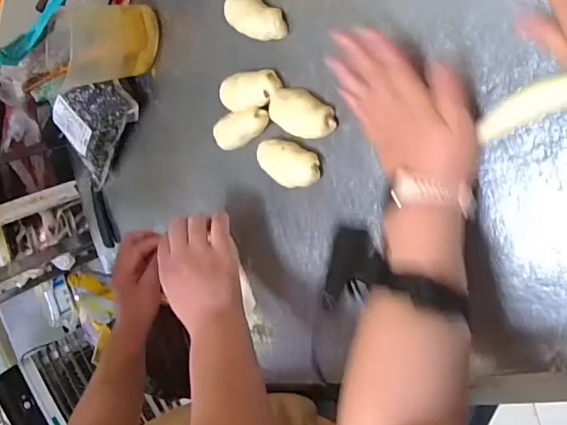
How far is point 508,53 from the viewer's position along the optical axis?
1.158ft

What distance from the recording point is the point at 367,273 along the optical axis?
1.178 feet

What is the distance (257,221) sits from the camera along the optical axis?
1.961 ft

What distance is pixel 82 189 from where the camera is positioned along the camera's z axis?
991mm

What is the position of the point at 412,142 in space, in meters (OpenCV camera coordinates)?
(0.100, -0.056, 0.388)

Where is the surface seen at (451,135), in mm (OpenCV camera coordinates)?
(125, -59, 367)

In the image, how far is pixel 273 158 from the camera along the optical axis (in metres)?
0.524

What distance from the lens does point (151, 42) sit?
26.32 inches

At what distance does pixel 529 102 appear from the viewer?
0.347 metres

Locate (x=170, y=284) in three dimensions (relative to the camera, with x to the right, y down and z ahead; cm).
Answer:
(-12.6, 7.2, 53.8)

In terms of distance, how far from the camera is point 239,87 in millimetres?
535

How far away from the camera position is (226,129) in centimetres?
56.8
